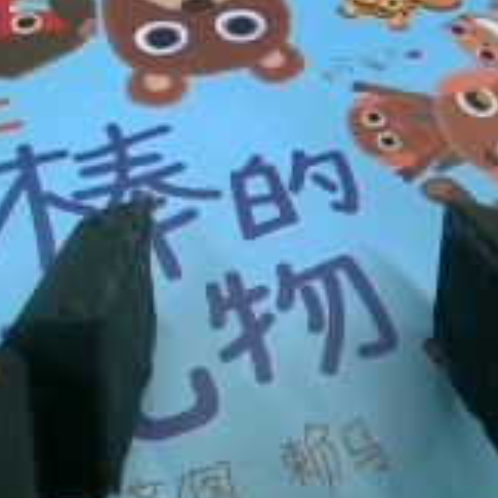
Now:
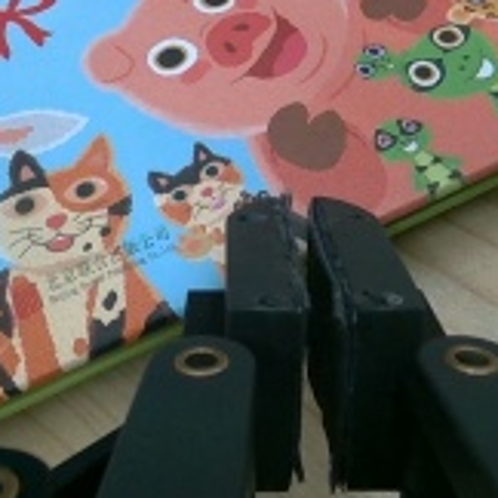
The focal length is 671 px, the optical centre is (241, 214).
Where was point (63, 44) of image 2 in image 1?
out of view
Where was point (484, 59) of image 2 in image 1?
out of view
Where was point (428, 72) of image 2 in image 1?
out of view
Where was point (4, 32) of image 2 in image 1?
out of view
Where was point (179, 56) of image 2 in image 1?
out of view
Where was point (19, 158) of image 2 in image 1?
out of view
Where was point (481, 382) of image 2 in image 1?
on the gripper
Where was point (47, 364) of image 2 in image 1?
out of view
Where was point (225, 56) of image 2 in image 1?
out of view
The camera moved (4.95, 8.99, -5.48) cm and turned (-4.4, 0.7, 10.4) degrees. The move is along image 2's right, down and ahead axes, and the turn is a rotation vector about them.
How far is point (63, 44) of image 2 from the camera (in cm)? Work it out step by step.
Same point in image 1: out of view, so can't triangulate
Depth ≈ 13.8 cm
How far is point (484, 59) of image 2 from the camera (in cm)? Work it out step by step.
Same point in image 1: out of view, so can't triangulate
Depth ≈ 12.7 cm
